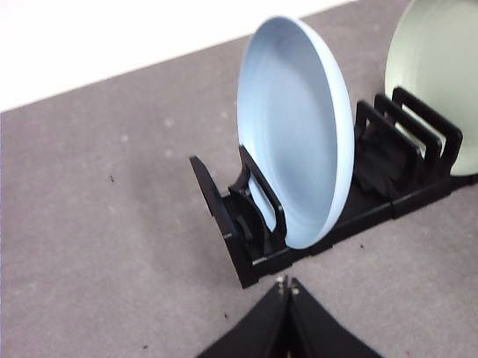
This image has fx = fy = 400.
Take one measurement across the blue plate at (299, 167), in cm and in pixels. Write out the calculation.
True size ≈ 18.6 cm
Edge pixels: (286, 18), (305, 248)
Size in pixels = √((305 - 286)² + (248 - 18)²) = 231 px
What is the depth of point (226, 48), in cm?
70.6
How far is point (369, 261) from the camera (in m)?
0.380
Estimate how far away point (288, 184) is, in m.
0.402
